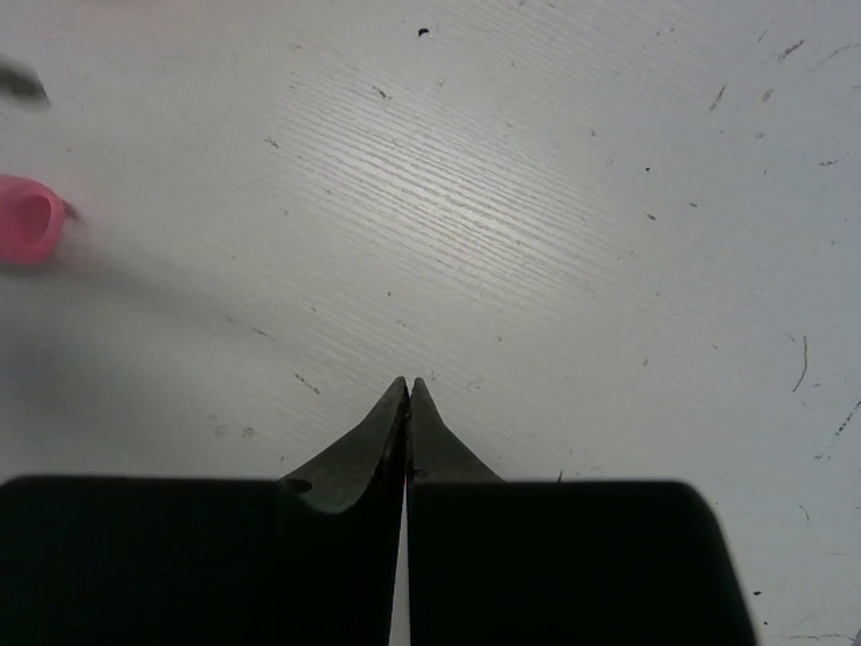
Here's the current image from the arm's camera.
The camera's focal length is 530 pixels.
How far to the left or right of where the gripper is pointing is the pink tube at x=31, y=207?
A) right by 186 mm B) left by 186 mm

B) left by 186 mm

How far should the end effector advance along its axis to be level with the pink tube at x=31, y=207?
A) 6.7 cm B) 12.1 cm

B) 12.1 cm

